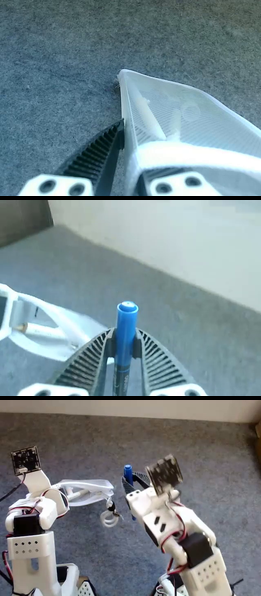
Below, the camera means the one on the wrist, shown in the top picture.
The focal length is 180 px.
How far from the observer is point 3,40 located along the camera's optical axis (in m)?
0.288

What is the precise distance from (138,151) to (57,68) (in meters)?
0.224

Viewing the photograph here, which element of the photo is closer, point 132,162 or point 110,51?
point 132,162

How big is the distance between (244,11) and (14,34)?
0.417 meters

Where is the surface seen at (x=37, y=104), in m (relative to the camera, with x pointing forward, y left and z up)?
(0.262, 0.131, -0.010)

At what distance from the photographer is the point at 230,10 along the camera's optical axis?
356mm

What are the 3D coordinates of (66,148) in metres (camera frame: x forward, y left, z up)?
(0.247, 0.086, -0.068)

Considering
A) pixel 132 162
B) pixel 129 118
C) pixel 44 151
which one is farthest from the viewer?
pixel 44 151

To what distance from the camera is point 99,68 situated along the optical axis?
0.287 m

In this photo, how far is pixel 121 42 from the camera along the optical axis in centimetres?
30.5

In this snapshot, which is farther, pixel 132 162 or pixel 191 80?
pixel 191 80

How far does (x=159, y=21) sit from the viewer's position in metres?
0.327

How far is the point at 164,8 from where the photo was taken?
13.32 inches

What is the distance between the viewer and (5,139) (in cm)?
24.4

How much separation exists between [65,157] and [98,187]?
185 millimetres

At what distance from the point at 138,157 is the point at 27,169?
20.4cm

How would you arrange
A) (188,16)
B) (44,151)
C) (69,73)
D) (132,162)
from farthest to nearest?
(188,16)
(69,73)
(44,151)
(132,162)

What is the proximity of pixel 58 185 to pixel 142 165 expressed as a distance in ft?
0.125

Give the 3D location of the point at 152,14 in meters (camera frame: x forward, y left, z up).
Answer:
(0.330, -0.040, 0.147)

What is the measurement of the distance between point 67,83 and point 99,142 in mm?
188

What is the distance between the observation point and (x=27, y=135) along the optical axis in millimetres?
249

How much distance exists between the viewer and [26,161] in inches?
9.41
